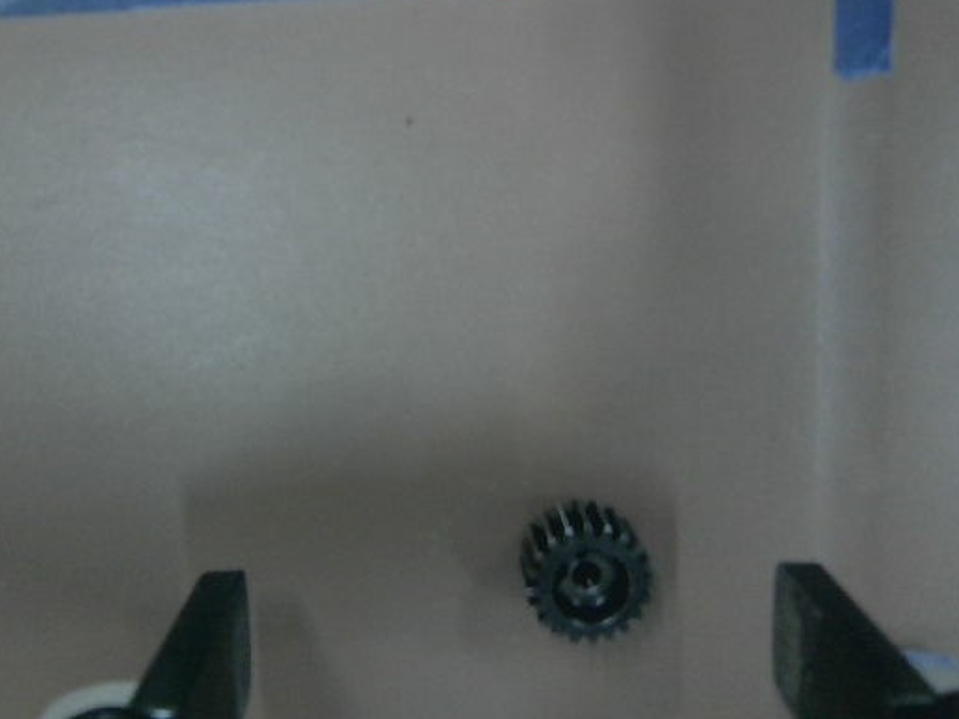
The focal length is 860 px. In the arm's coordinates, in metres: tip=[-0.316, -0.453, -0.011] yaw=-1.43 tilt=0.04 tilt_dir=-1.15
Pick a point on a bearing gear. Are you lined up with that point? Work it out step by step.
Bearing gear: at (584, 573)
Where the gripper would land: (504, 585)
Offset right in the picture ≈ 0.013 m
Offset up in the picture ≈ 0.006 m
Picture right, in the arm's axes = (cos(yaw), sin(yaw)) = (cos(-1.43), sin(-1.43)) = (0.140, -0.990)
Picture up, in the arm's axes = (-sin(yaw), cos(yaw)) = (0.990, 0.140)
Move = offset right * picture right + offset up * picture up = 0.013 * (0.140, -0.990) + 0.006 * (0.990, 0.140) = (0.008, -0.012) m
New position = tip + move = (-0.316, -0.453) + (0.008, -0.012) = (-0.308, -0.465) m
Distance to move = sqrt(0.008^2 + (-0.012)^2) = 0.014 m
Lined up (within 0.02 m)? 0.014 < 0.02, so yes
